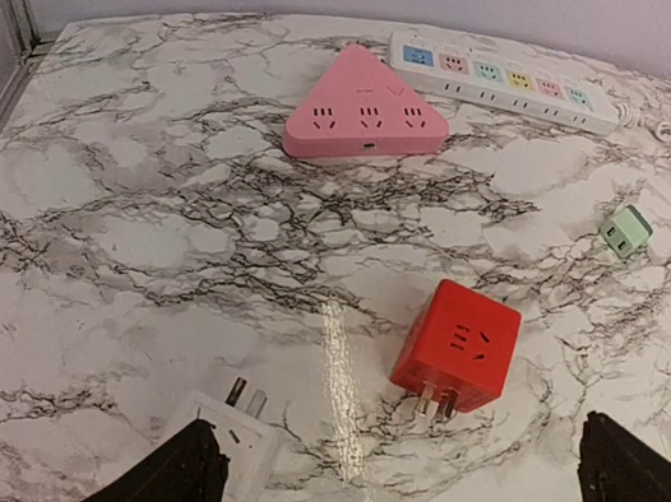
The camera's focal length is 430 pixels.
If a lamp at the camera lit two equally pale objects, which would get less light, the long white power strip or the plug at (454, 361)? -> the long white power strip
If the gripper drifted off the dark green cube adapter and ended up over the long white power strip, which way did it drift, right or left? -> left
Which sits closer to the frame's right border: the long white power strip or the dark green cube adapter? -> the dark green cube adapter
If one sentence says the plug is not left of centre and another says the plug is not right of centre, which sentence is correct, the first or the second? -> the first
